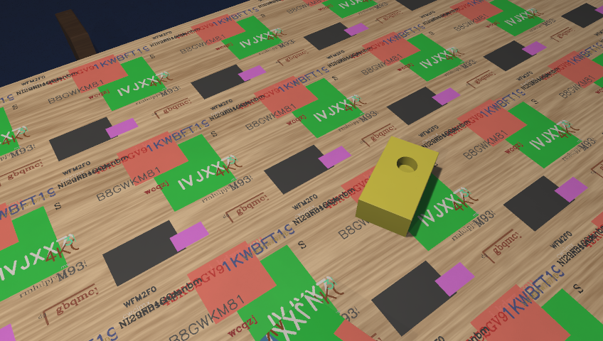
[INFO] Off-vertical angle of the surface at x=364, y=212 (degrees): 0 deg
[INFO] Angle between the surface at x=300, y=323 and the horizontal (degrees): 20 deg
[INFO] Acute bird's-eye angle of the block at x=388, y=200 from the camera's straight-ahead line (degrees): 26 deg
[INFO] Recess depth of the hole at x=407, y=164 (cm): 1.3 cm
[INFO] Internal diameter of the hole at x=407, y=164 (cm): 2.1 cm
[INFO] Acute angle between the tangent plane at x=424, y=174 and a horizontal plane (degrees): 0 deg
